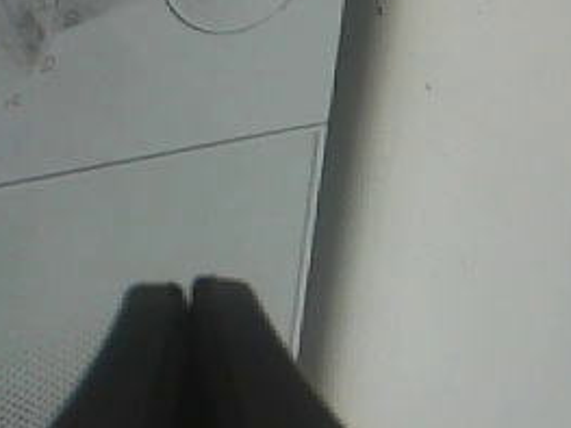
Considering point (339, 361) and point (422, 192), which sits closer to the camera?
point (422, 192)

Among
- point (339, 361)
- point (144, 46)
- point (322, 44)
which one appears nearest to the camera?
point (144, 46)

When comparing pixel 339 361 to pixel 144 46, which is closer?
pixel 144 46

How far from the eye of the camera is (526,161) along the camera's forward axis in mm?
230

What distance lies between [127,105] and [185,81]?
0.047 feet

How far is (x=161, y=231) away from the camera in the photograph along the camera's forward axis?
25.7 centimetres

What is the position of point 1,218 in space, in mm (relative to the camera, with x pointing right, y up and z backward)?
(-61, -1, -232)

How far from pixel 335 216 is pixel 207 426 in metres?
0.21

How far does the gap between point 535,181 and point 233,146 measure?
0.07 metres

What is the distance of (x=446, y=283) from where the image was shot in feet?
0.87

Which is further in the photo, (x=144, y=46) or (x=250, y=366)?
(x=144, y=46)

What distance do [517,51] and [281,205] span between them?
0.07 m

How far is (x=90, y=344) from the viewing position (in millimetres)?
266

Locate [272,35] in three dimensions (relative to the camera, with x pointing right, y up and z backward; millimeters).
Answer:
(-3, 40, -240)

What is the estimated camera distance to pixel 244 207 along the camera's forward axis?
0.27 m

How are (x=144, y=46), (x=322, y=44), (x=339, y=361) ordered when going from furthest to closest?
(x=339, y=361) → (x=322, y=44) → (x=144, y=46)

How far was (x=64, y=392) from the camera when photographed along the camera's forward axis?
27.1 centimetres

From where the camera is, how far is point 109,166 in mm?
239

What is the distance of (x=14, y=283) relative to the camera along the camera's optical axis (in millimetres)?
244

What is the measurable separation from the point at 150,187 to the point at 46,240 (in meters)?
0.03

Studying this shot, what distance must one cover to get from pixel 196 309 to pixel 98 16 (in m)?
0.12

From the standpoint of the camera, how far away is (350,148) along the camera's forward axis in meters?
0.29

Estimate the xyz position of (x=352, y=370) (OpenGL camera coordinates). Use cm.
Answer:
(1.8, -4.3, -31.4)
